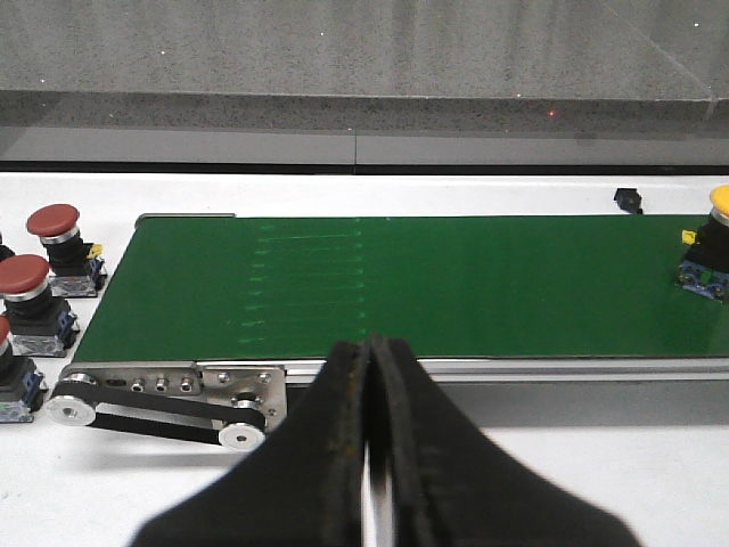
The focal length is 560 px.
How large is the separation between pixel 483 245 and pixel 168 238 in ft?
0.798

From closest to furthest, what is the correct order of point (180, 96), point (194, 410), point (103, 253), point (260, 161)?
point (194, 410) < point (103, 253) < point (180, 96) < point (260, 161)

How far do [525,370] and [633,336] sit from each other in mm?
75

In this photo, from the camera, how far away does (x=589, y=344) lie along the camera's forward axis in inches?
13.88

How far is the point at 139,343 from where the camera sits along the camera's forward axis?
0.349 metres

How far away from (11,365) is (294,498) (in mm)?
381

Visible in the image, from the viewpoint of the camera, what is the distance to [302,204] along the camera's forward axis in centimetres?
59.2

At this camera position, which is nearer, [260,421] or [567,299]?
[260,421]

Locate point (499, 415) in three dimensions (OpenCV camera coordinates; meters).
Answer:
(0.094, 0.117, 0.394)

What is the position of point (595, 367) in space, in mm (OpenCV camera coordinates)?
(142, 74, 348)

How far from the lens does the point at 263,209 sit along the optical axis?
23.04 inches

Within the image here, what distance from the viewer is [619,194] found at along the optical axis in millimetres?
598

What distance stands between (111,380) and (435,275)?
0.222 meters

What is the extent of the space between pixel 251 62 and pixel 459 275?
0.391 m

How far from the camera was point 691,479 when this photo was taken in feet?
1.173

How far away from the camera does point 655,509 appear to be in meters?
0.342

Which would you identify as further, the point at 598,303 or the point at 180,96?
the point at 180,96

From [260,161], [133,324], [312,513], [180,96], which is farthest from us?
[260,161]

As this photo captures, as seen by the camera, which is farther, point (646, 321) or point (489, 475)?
point (646, 321)

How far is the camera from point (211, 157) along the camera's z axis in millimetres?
633

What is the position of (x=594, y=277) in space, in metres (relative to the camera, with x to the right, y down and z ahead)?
(0.164, 0.021, 0.403)

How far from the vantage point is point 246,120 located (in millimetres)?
600

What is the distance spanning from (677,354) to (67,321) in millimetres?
426
